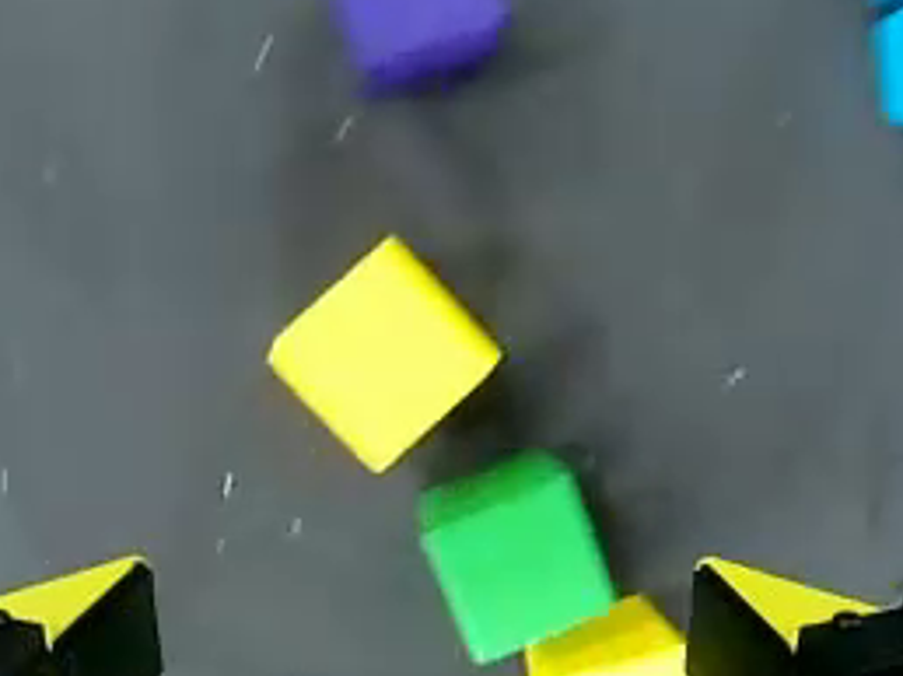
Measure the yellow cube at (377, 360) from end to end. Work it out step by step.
True size ~ 3.1 cm
Endpoints: (320, 418), (446, 292)
Size in the image = sqrt((446 - 320)**2 + (418 - 292)**2) = 178 px
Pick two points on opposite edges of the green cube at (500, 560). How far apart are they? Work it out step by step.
True size ~ 2.9 cm
Endpoints: (442, 584), (591, 523)
Size in the image = sqrt((591 - 442)**2 + (584 - 523)**2) = 161 px
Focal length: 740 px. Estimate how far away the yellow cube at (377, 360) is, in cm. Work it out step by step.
Depth = focal length * true size / size in the image = 740 * 3.1 / 178 = 12.9 cm
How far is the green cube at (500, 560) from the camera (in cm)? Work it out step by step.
Depth = focal length * true size / size in the image = 740 * 2.9 / 161 = 13.3 cm
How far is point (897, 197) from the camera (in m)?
0.170
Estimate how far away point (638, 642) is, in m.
0.137
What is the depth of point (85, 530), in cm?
15.3
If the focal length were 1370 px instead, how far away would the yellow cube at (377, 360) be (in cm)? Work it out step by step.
Depth = focal length * true size / size in the image = 1370 * 3.1 / 178 = 23.9 cm
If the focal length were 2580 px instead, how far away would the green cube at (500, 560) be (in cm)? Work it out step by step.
Depth = focal length * true size / size in the image = 2580 * 2.9 / 161 = 46.5 cm
